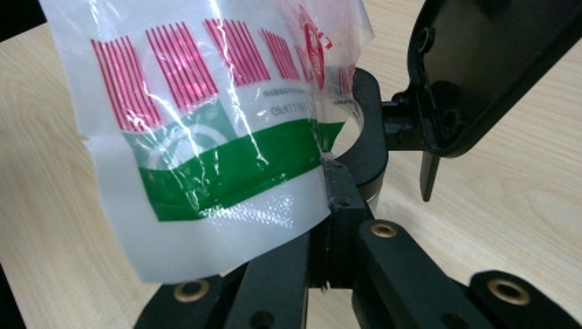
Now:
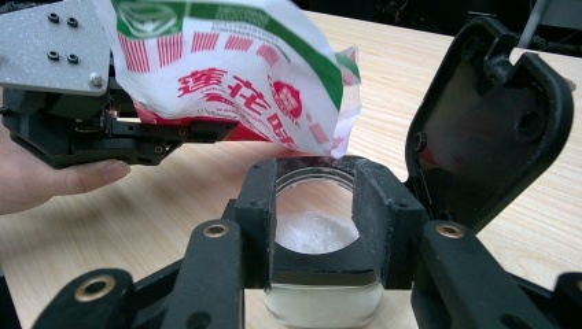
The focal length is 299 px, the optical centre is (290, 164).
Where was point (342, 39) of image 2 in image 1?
out of view
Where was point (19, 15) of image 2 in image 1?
out of view
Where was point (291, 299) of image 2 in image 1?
hidden
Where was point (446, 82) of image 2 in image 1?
out of view
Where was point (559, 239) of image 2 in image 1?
[572, 170]
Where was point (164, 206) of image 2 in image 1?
hidden
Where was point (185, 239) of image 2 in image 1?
hidden
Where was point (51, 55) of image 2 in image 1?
out of view
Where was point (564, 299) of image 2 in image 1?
on the gripper
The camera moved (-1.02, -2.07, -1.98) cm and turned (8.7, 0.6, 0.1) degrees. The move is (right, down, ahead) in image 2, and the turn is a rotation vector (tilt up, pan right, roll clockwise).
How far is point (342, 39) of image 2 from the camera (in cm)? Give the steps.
In image 1: out of view, so can't triangulate
Estimated depth ≈ 49.9 cm
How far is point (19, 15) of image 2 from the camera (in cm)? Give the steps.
In image 1: out of view, so can't triangulate
Estimated depth ≈ 13.0 cm
